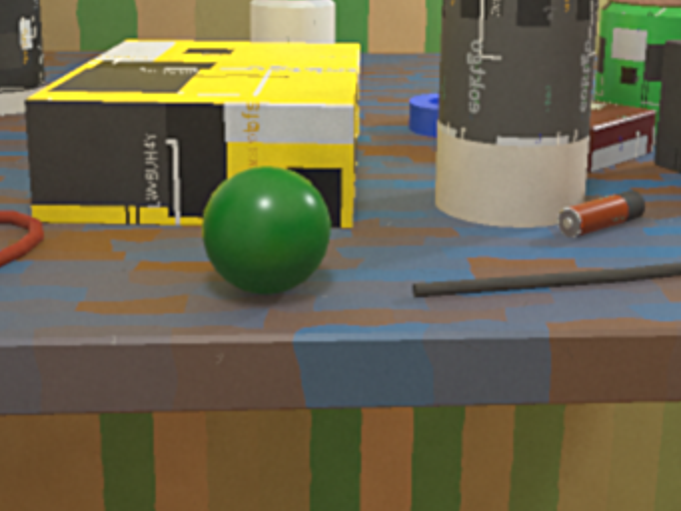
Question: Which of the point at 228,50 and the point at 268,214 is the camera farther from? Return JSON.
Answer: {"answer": "point at 228,50"}

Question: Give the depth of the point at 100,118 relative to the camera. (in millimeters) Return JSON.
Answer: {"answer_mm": 467}

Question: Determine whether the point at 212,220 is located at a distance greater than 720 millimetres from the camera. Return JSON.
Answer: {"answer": false}

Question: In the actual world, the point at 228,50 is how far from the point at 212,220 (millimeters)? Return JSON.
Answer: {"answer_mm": 256}

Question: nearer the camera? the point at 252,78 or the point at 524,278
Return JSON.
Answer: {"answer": "point at 524,278"}

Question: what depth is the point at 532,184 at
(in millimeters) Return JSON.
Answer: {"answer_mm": 479}

